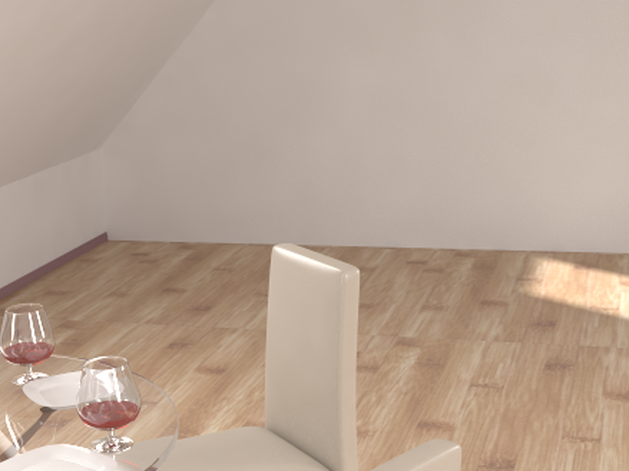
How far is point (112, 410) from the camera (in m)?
2.60
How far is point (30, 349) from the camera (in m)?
3.06
